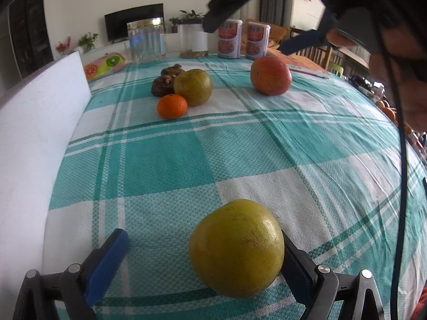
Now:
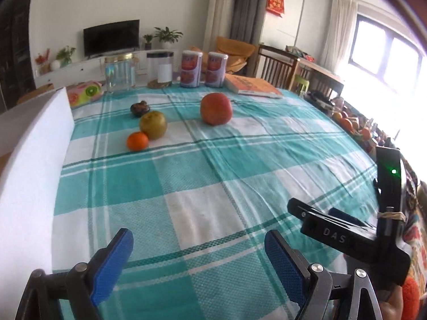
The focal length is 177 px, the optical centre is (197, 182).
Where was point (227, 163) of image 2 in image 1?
[296, 142]
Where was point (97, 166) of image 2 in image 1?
[114, 140]
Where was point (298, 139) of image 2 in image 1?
[358, 123]
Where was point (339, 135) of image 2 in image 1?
[388, 124]
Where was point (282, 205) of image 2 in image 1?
[364, 204]
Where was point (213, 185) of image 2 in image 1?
[286, 170]
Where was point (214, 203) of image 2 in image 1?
[291, 198]
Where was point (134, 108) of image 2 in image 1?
[166, 72]
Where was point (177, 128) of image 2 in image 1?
[224, 95]
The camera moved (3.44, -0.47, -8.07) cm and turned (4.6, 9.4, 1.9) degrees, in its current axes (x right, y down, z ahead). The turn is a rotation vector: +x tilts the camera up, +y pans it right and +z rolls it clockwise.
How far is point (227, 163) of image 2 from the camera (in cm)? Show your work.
Match in image 1: (296, 142)
Lens distortion: too large to triangulate
Depth by eye ~ 27.4 cm
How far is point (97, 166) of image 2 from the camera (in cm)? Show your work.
Match in image 1: (114, 140)
Lens distortion: too large to triangulate
Depth by eye ~ 24.1 cm
